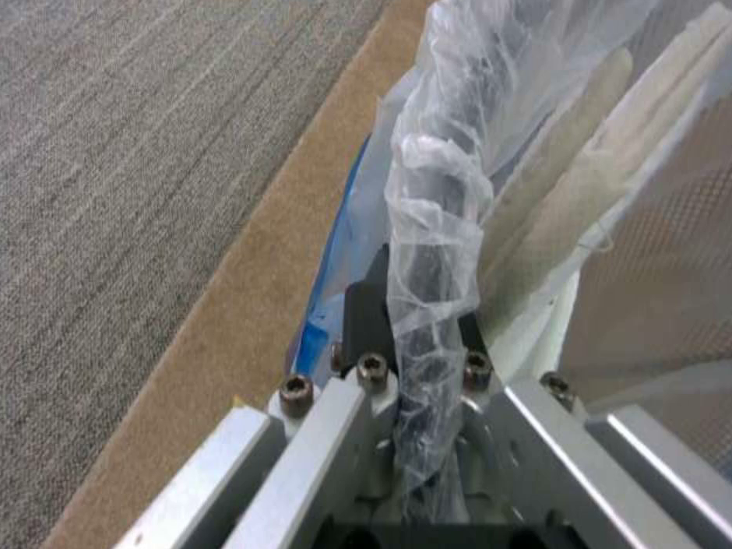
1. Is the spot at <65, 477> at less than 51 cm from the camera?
Yes
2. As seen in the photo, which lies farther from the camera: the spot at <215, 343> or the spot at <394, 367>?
The spot at <215, 343>
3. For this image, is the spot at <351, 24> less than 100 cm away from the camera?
Yes
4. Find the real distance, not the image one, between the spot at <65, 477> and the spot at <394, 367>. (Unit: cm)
About 39.3 cm
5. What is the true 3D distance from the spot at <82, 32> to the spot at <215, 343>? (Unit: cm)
About 43.9 cm
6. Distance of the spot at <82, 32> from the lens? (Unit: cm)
About 55.7 cm
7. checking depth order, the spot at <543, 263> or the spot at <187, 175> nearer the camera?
The spot at <543, 263>
